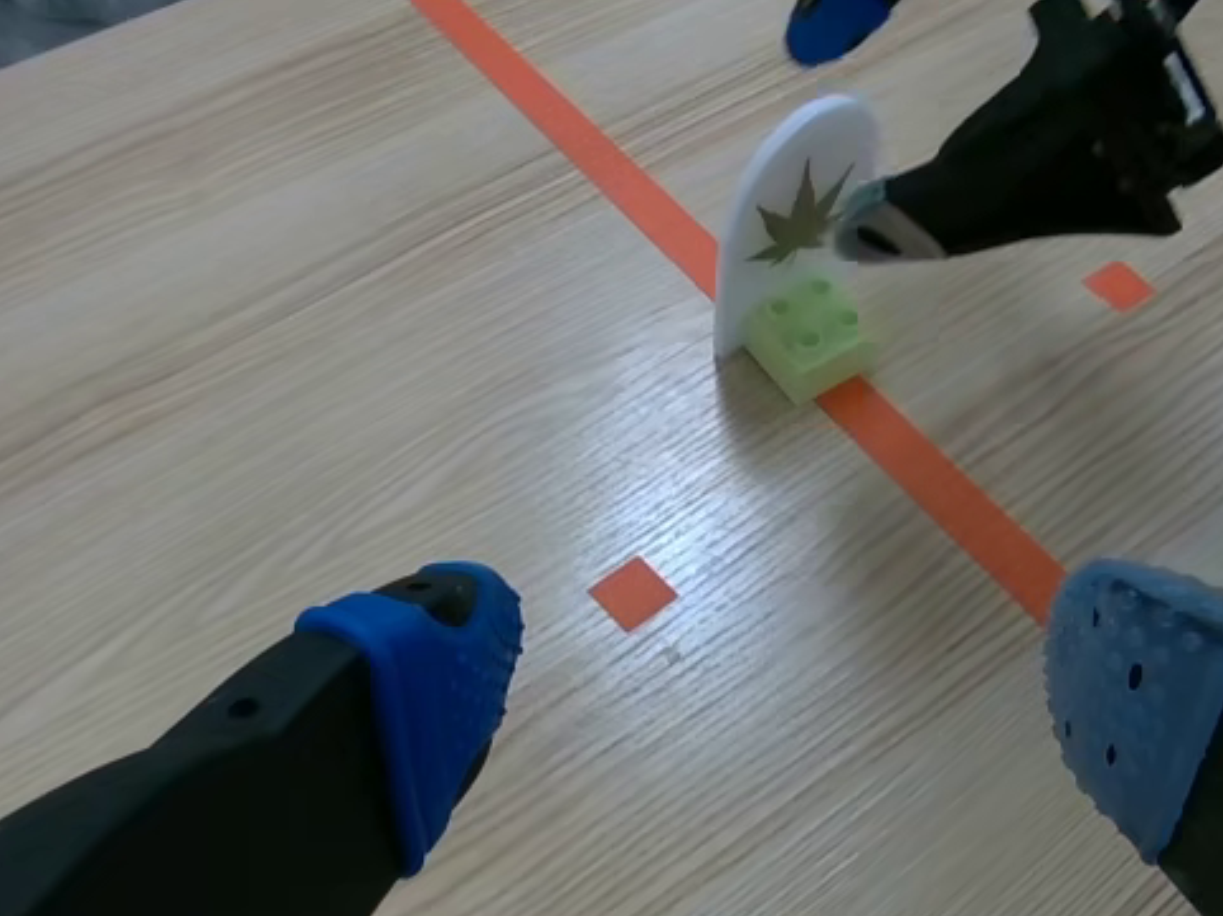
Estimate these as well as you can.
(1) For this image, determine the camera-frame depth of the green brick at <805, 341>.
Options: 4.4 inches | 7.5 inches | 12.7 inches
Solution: 12.7 inches
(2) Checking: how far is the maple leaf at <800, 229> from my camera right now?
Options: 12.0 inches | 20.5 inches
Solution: 12.0 inches
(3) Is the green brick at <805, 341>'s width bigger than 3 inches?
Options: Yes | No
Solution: No
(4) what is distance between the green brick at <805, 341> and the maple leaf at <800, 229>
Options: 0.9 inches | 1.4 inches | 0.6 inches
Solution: 1.4 inches
